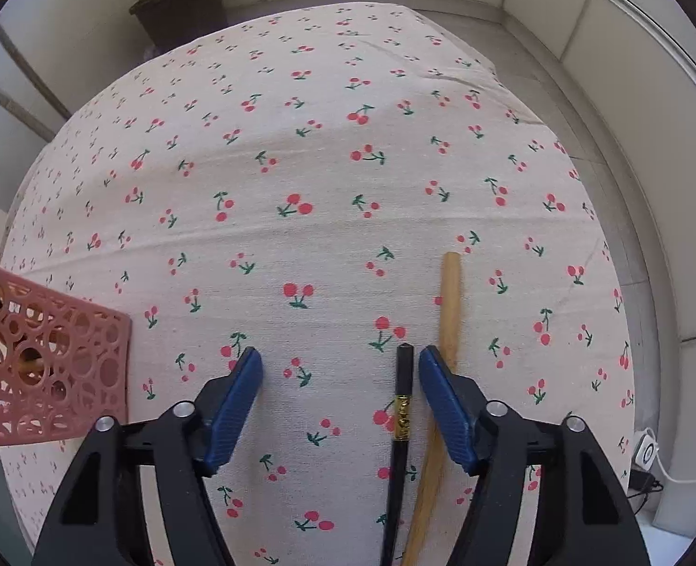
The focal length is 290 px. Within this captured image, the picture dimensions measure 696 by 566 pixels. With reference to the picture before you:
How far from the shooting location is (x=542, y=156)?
0.498 feet

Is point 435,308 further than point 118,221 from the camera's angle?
No

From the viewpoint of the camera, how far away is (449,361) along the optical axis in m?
0.116

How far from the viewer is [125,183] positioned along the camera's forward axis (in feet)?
0.492

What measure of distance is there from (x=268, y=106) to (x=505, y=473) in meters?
0.210

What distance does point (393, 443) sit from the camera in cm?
11.1

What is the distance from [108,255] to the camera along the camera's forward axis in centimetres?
14.3

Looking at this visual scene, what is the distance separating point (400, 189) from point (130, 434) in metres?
0.155

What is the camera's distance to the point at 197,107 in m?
0.163

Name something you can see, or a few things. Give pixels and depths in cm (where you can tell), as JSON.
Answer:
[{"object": "white plug", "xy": [644, 450]}, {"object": "wooden chopstick", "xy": [449, 312], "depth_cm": 12.2}, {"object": "cherry-print tablecloth", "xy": [322, 170], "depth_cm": 14.5}, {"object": "black chopstick", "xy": [400, 419], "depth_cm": 11.3}, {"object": "pink perforated holder", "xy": [49, 368]}]

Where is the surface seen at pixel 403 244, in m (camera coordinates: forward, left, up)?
(0.136, -0.026, 0.018)

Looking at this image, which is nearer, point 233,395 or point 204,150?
point 233,395

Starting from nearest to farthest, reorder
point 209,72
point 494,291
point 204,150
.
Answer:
1. point 494,291
2. point 204,150
3. point 209,72

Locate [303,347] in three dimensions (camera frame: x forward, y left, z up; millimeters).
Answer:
(125, 20, -28)

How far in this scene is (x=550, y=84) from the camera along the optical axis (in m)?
0.541

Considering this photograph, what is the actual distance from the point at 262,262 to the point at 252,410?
7.0cm

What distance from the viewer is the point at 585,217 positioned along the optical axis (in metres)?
0.139

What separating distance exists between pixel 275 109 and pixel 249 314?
12.6cm
